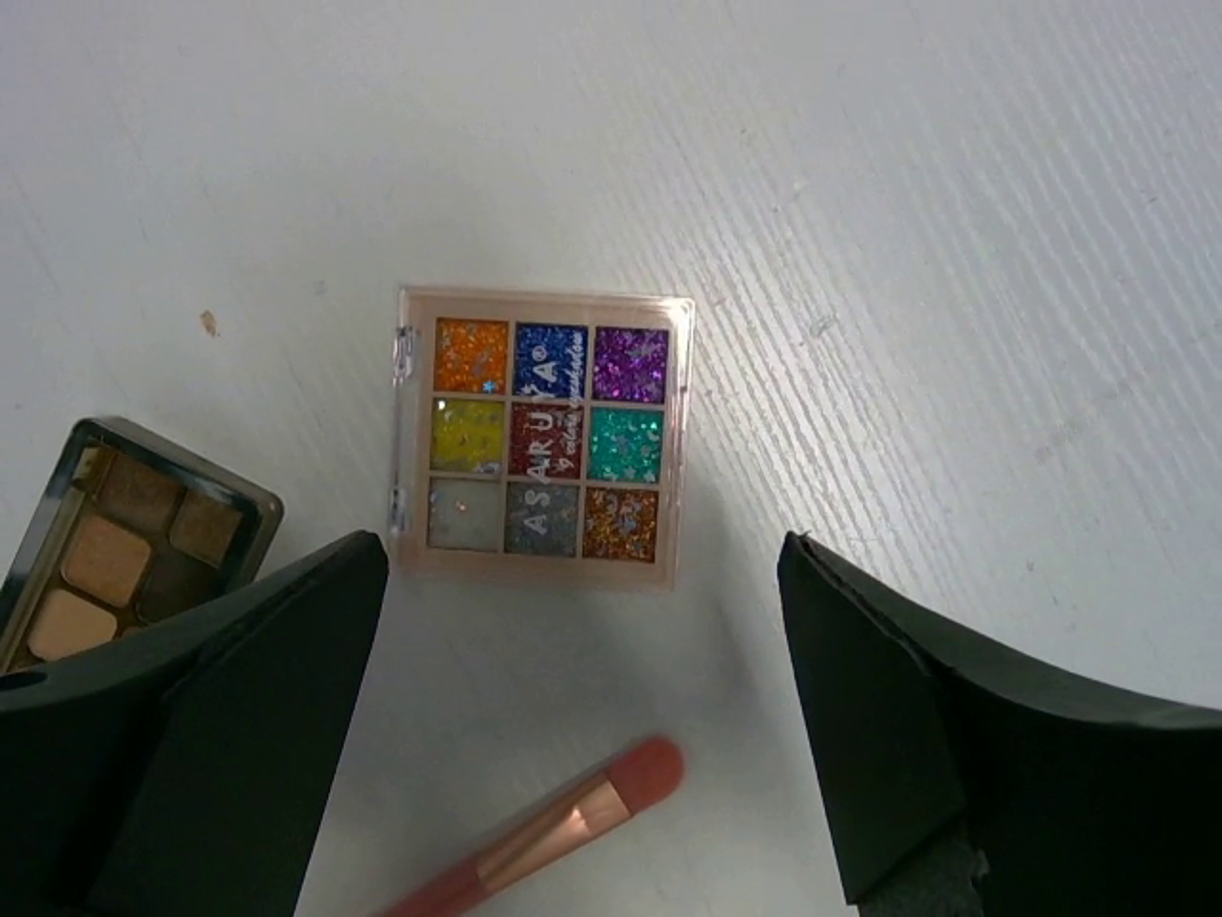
object width the square multicolour glitter palette: 70 millimeters
the square multicolour glitter palette camera distance: 182 millimeters
est. distance the makeup brush at (646, 772) to the square multicolour glitter palette at (541, 402): 96 millimeters
the makeup brush distance from viewpoint: 188 millimeters
